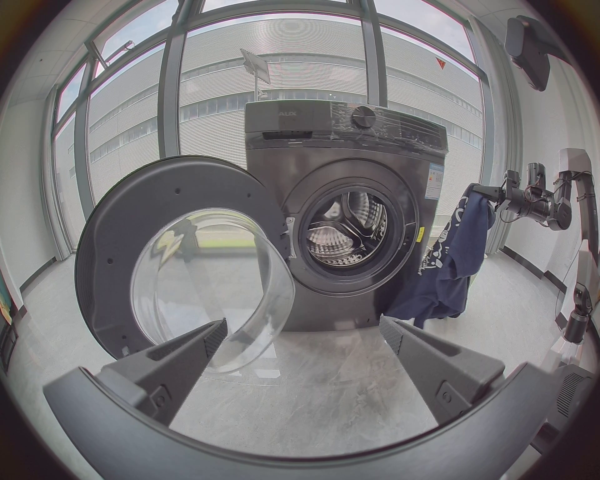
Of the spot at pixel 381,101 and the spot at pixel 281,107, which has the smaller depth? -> the spot at pixel 281,107
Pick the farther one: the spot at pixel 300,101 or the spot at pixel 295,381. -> the spot at pixel 295,381
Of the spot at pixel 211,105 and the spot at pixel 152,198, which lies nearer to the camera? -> the spot at pixel 152,198
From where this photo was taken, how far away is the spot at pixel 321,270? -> 20.9 inches
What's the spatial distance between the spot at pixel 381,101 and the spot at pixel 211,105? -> 45.8 inches
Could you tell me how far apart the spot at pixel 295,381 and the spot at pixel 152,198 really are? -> 26.6 inches
